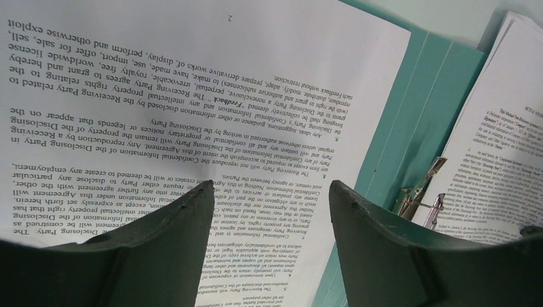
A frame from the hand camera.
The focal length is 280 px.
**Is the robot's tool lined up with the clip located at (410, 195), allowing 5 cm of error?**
No.

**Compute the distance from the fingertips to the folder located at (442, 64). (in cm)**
Estimated at 14.0 cm.

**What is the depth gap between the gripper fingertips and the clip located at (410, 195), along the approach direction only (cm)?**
Close to 2.8 cm.

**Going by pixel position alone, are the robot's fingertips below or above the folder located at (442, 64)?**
The robot's fingertips appear below the folder located at (442, 64) in the 2D image.

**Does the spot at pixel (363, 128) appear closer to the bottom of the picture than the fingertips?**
No.

